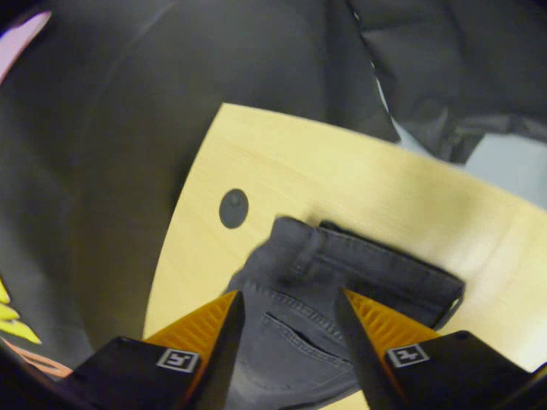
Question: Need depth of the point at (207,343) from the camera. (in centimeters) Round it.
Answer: 8

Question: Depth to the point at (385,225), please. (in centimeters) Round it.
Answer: 17

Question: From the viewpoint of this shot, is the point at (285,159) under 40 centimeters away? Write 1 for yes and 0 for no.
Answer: 1

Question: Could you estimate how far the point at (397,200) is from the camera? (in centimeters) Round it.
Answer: 17

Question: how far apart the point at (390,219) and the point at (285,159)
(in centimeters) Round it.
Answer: 13

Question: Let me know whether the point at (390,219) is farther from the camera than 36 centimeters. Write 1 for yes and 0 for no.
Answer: 0

